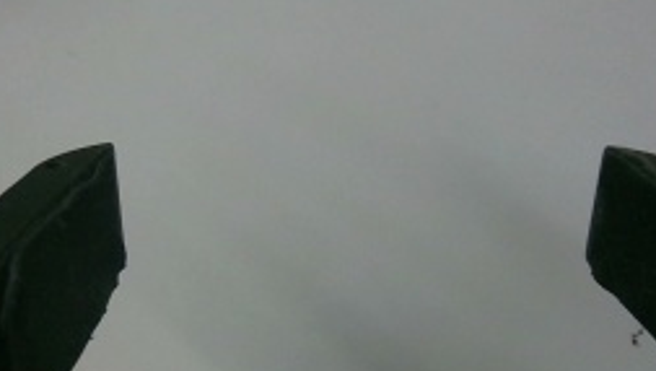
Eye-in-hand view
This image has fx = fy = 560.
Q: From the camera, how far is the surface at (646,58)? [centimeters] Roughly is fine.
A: around 20 centimeters
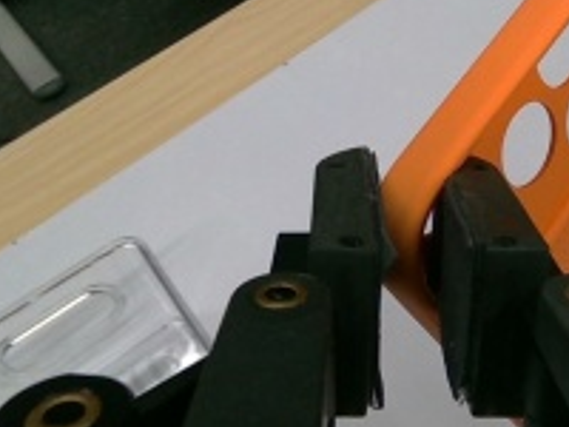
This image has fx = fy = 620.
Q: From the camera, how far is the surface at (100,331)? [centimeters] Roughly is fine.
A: around 32 centimeters
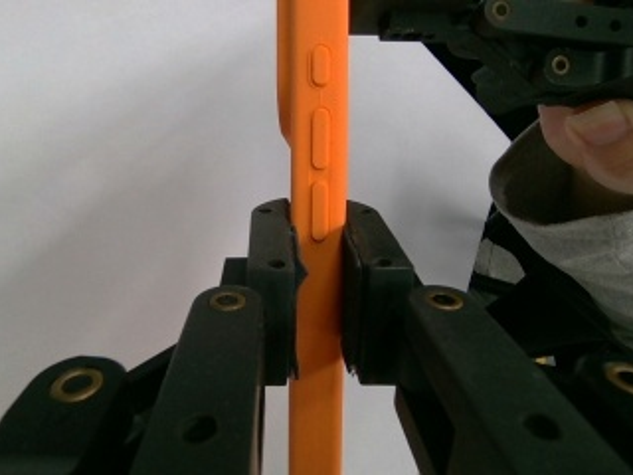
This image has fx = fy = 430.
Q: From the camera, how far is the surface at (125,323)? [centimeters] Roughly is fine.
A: around 18 centimeters
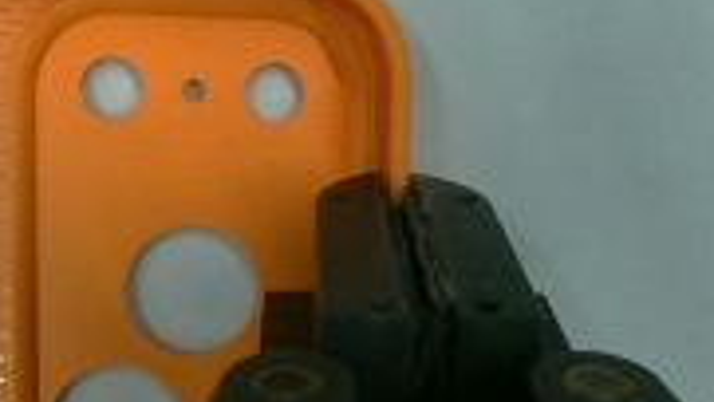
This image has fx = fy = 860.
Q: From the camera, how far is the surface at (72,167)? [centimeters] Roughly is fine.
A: around 11 centimeters
